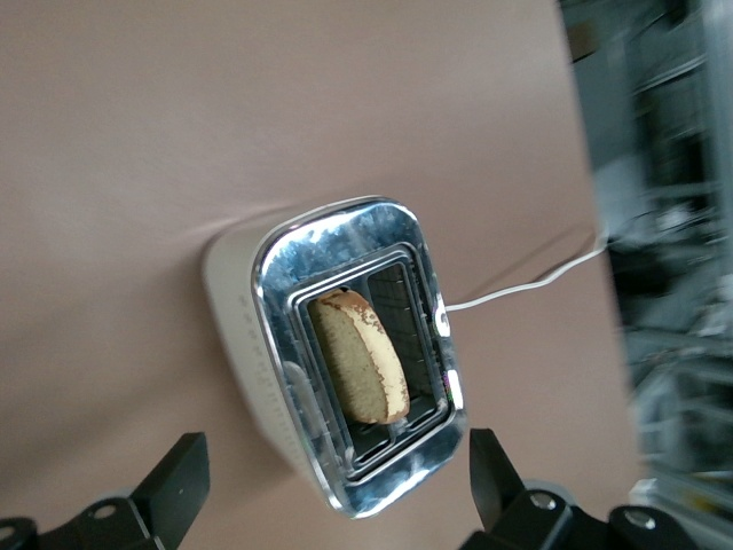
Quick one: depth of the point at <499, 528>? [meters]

0.094

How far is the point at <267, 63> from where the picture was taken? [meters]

0.469

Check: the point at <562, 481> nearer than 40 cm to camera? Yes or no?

No

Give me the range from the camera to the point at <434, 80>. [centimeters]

58.8

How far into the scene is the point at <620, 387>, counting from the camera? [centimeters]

87.3

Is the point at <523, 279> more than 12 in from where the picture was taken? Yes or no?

Yes

